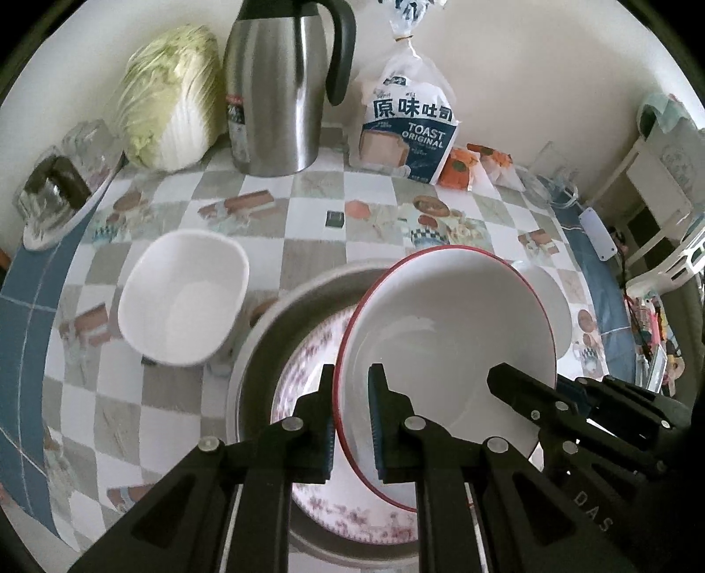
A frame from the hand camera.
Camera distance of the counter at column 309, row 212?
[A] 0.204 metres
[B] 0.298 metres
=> B
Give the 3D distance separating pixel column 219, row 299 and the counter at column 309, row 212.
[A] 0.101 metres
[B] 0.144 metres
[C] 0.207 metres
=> B
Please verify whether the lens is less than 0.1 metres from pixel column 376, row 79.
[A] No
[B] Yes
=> A
